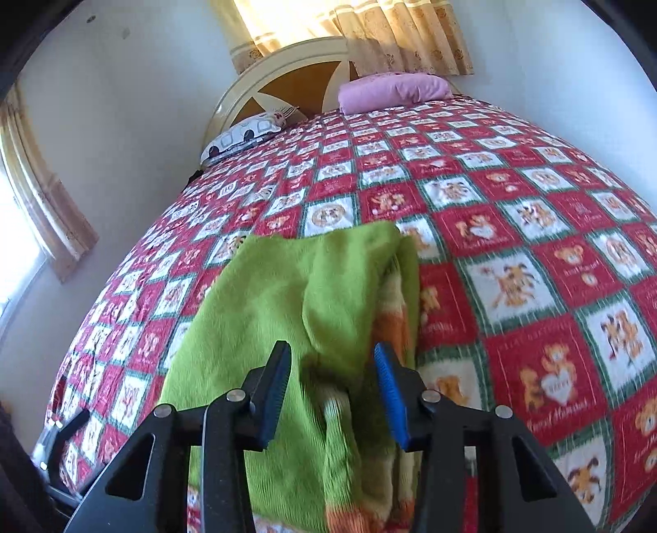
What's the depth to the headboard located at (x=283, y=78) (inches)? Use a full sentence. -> The z-distance from the camera to the headboard located at (x=283, y=78) is 46.7 in.
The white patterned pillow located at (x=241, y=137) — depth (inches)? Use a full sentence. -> The white patterned pillow located at (x=241, y=137) is at a depth of 46.7 in.
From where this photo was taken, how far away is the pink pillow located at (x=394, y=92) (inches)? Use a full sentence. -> The picture puts the pink pillow located at (x=394, y=92) at a depth of 33.9 in.
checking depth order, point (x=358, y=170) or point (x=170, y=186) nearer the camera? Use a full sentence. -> In the comparison between point (x=358, y=170) and point (x=170, y=186), the closer to the camera is point (x=358, y=170).
